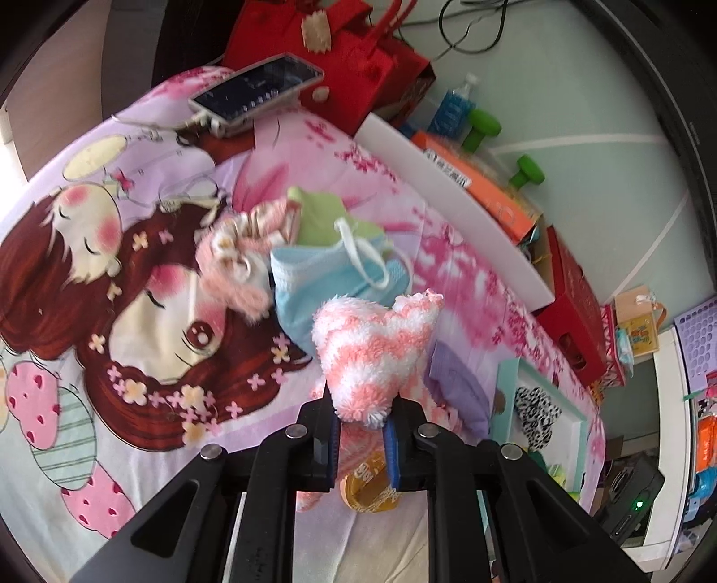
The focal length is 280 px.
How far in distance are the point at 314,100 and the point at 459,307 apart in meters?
0.347

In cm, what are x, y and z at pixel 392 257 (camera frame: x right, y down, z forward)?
(2.4, -3.4, 18.1)

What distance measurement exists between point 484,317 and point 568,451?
1.056 feet

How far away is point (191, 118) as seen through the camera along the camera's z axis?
7.45 inches

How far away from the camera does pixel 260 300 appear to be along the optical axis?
14.7 centimetres

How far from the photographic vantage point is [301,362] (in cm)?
18.5

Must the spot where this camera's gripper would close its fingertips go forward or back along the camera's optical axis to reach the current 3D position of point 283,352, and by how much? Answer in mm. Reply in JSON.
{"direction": "forward", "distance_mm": 51}

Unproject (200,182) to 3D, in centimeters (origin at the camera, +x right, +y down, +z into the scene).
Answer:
(-13.1, -10.5, 18.5)

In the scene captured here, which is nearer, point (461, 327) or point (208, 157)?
point (208, 157)

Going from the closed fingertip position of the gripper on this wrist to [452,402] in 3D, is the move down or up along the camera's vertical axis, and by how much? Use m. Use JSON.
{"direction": "down", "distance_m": 0.044}

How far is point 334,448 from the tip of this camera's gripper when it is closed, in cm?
5.7

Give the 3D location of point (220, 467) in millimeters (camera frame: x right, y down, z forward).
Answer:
(-38, 44, 60)

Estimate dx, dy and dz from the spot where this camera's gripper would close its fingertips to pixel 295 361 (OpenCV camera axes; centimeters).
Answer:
(-4.1, 0.1, 5.3)

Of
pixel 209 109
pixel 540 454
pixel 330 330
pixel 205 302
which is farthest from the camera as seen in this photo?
pixel 540 454

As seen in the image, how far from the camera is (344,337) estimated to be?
96 mm

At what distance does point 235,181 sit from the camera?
0.674ft

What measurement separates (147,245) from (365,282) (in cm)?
15.7

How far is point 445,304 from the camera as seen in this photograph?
0.278m

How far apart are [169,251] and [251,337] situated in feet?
0.288

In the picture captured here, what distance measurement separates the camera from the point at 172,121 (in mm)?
178

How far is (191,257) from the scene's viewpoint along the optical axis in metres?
0.168

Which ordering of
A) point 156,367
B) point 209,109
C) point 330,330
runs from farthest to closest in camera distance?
point 209,109 → point 156,367 → point 330,330

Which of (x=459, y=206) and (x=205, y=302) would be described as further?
(x=459, y=206)

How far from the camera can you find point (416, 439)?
0.076 m

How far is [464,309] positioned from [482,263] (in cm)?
10.1

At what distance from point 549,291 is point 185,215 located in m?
0.490

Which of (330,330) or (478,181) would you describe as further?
(478,181)
